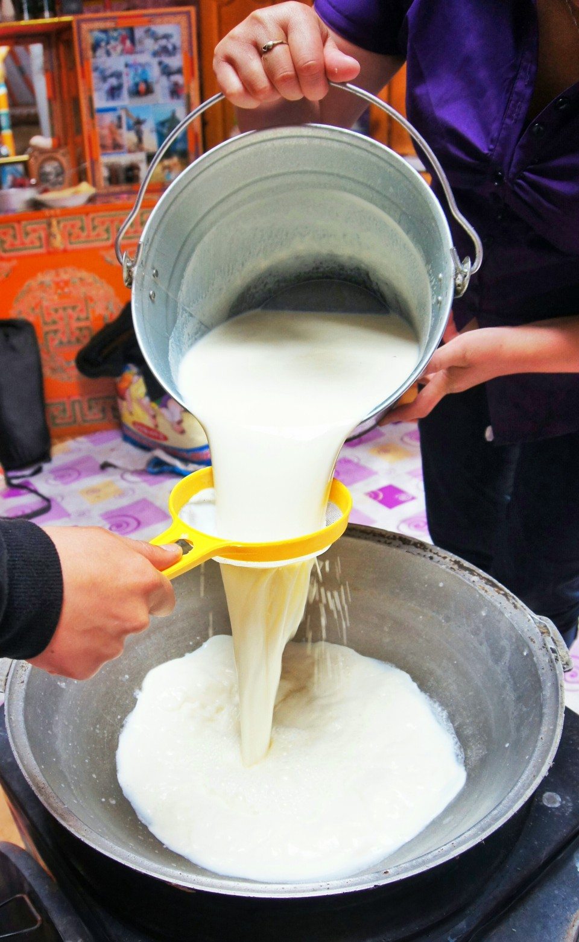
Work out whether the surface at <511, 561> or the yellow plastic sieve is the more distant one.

The surface at <511, 561> lies farther out.

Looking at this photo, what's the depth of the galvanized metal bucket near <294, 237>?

About 108.4 cm from the camera.

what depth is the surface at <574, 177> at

Roughly 99.5 cm from the viewpoint.

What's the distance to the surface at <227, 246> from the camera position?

I'd say 106.4 cm.

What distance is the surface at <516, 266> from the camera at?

Depth: 108.3 cm.

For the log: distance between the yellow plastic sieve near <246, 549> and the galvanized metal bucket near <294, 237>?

Best guess: 34.7 cm.

